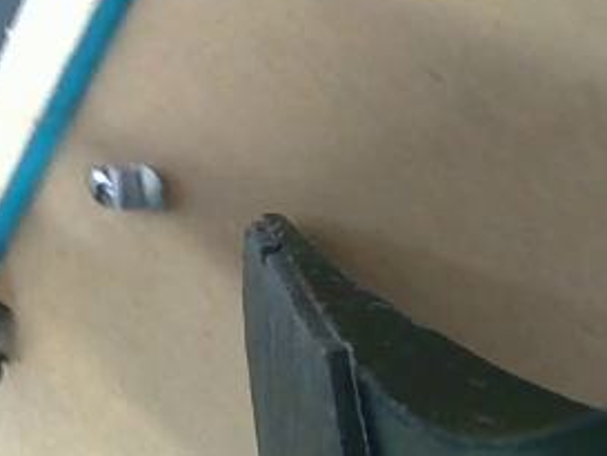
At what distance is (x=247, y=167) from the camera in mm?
155

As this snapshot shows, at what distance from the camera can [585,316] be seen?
12.9 cm

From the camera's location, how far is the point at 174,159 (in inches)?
6.46

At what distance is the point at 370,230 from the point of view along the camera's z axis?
144mm

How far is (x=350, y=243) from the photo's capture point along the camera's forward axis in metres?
0.147

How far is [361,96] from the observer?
0.137 metres

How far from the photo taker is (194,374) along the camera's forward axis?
0.177 m

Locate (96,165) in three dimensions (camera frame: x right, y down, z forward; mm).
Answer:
(-39, -12, 178)

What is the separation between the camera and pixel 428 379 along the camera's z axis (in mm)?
85

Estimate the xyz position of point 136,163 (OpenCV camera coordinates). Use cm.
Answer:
(-3.0, -1.2, 17.0)

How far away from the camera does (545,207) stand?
4.99 inches

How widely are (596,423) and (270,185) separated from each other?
0.362ft

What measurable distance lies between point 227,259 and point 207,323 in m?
0.014

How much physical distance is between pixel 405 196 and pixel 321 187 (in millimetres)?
14

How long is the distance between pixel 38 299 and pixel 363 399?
0.135 metres

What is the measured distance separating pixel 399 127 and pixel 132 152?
0.184 ft

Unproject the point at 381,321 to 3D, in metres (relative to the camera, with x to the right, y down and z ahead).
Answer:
(0.007, 0.009, 0.101)

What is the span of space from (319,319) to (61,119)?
9.7 centimetres
